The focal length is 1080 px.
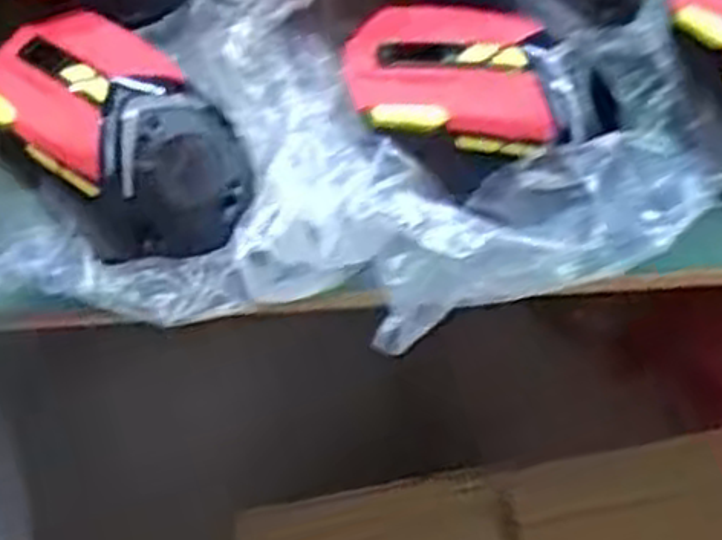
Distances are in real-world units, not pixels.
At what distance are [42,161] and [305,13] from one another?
0.120 m

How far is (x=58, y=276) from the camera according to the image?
0.396 m

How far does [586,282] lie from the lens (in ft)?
1.463

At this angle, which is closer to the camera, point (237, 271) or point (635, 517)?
point (237, 271)

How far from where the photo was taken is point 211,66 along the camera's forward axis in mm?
441

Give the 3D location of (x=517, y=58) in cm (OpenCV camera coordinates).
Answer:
(5.7, -7.8, 42.1)

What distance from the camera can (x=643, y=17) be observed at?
484mm

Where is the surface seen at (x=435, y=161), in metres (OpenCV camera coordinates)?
(0.027, -0.041, 0.424)

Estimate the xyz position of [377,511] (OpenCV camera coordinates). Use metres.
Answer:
(0.010, 0.162, 0.718)

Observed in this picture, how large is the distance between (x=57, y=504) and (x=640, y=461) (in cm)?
66.2

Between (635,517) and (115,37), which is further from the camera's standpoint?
(635,517)

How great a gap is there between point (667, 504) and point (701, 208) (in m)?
0.359

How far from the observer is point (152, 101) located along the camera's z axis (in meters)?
0.402

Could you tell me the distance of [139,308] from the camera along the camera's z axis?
0.407 meters

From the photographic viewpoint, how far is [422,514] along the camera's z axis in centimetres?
72.6

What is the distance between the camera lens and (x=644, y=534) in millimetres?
751

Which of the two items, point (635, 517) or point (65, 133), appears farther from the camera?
point (635, 517)

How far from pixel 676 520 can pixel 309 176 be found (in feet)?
1.521

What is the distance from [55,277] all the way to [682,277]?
0.247 m

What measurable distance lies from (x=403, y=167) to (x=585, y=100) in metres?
0.076

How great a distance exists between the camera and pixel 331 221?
1.345 ft
